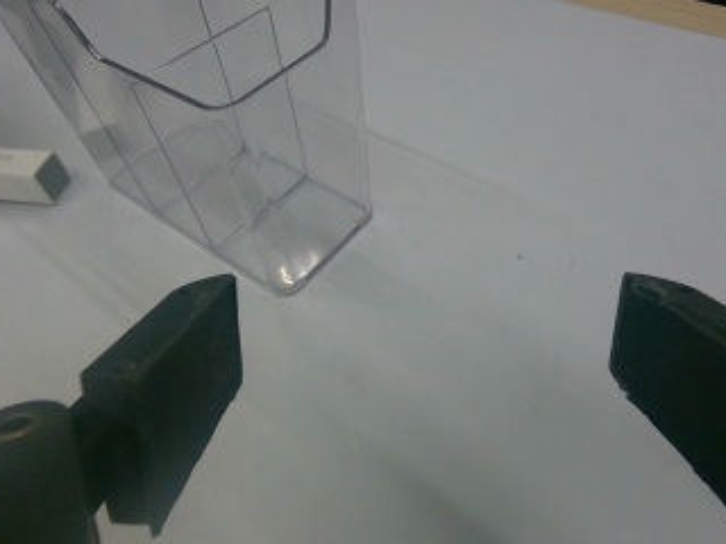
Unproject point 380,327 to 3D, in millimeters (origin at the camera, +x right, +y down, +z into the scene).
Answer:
(7, 21, 186)

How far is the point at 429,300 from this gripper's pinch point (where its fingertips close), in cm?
8.1

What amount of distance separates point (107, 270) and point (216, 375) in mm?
158

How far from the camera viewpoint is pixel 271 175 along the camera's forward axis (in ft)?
0.510

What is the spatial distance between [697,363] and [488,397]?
0.096 metres

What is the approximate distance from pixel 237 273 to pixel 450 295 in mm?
89

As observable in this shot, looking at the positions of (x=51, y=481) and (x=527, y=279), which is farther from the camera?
(x=527, y=279)

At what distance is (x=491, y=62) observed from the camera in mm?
295

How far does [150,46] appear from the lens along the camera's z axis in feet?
0.683

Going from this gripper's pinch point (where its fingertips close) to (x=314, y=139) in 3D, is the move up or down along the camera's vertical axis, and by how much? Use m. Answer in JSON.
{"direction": "up", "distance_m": 0.050}

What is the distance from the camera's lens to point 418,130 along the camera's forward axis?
0.259 meters

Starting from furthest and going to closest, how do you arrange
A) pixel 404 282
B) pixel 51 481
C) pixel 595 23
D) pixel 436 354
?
pixel 595 23 > pixel 404 282 > pixel 436 354 > pixel 51 481

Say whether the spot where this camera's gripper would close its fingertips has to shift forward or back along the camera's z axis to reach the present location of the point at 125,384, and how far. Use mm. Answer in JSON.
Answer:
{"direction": "back", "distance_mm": 50}

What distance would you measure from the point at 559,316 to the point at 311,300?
95mm

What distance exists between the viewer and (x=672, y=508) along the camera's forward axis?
13.9 cm

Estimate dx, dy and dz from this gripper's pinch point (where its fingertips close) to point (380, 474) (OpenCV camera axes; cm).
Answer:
(-0.7, 5.7, 4.1)

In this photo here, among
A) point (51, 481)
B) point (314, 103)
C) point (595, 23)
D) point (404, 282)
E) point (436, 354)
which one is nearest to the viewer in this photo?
point (51, 481)

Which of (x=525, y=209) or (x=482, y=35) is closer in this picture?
(x=525, y=209)

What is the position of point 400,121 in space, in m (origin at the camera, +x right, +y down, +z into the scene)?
(0.020, -0.082, 0.266)

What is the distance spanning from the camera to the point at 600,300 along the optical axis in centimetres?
18.4

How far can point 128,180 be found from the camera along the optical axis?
8.63 inches

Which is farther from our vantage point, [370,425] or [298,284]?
[298,284]

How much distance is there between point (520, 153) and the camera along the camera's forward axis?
24.0 centimetres

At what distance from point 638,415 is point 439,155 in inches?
5.79

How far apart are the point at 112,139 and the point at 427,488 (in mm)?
174

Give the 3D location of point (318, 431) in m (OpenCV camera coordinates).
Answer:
(-0.014, 0.053, 0.163)

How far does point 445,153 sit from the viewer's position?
0.806ft
